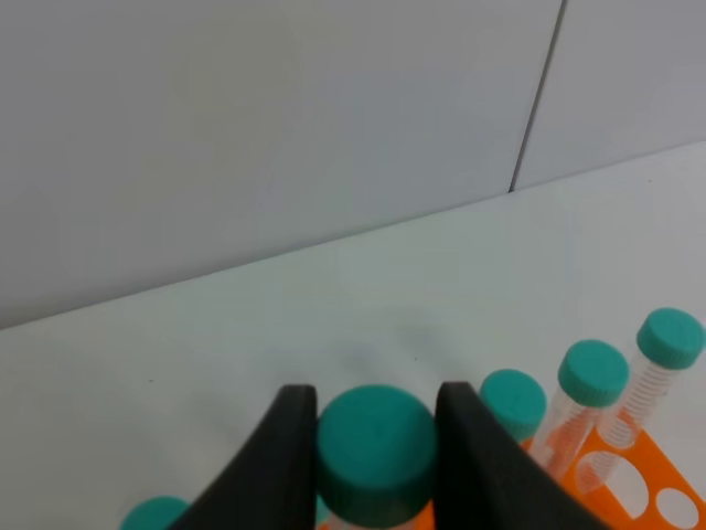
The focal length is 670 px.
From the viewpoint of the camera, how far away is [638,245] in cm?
46.8

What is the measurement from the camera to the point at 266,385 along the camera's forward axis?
35.2 centimetres

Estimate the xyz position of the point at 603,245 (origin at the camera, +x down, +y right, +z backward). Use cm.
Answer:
(-1.6, 16.9, -46.5)

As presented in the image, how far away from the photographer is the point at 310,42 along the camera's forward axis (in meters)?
0.34

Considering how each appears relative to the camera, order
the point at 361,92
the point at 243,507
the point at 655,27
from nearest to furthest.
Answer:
the point at 243,507 → the point at 361,92 → the point at 655,27

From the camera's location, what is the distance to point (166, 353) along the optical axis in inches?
14.29

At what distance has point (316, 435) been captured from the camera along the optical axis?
106mm

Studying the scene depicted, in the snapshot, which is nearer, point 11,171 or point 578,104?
point 11,171

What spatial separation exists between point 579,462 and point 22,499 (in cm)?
24.0

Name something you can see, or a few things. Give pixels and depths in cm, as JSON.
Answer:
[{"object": "test tube", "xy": [375, 453], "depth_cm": 10.3}]

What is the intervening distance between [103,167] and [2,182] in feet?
0.15

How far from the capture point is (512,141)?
464 mm

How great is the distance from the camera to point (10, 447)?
0.32 meters

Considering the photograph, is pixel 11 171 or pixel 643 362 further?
pixel 11 171

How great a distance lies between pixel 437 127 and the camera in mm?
420

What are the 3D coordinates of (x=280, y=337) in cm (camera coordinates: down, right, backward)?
(3.9, -4.5, -37.8)

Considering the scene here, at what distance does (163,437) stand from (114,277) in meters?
0.11

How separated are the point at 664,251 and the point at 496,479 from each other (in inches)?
16.99
